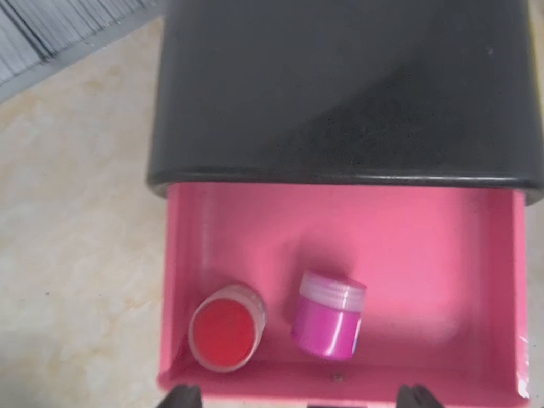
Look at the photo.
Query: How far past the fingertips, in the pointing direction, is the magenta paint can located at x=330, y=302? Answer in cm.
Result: 6.2 centimeters
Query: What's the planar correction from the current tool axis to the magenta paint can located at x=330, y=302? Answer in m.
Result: 0.021 meters to the right, then 0.029 meters down
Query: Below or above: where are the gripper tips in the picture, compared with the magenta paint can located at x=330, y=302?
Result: below
